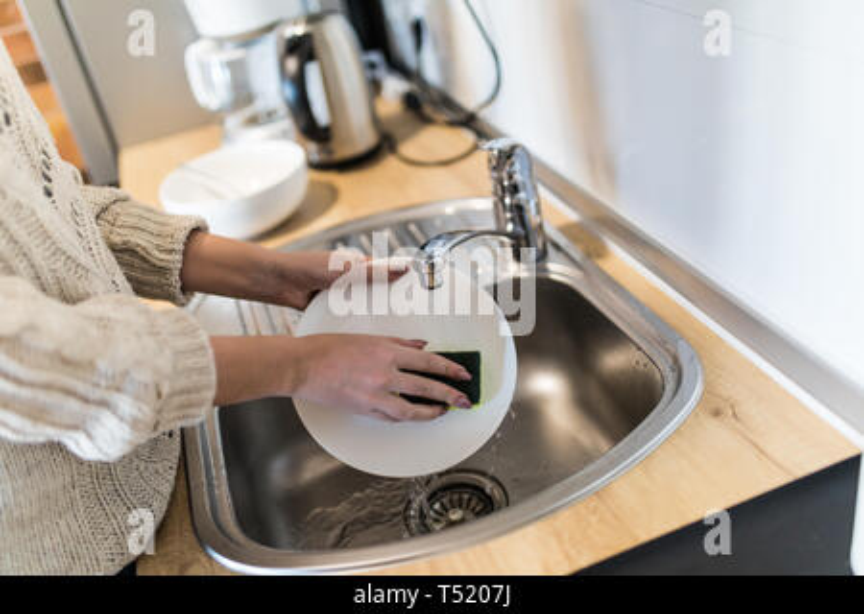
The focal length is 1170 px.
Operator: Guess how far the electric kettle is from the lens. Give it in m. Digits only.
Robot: 1.70
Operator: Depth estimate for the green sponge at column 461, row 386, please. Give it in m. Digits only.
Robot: 1.18
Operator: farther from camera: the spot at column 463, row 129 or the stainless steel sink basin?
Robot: spot at column 463, row 129
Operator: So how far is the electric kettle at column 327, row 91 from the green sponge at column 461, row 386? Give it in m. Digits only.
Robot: 0.67
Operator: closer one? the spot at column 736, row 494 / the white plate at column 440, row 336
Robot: spot at column 736, row 494
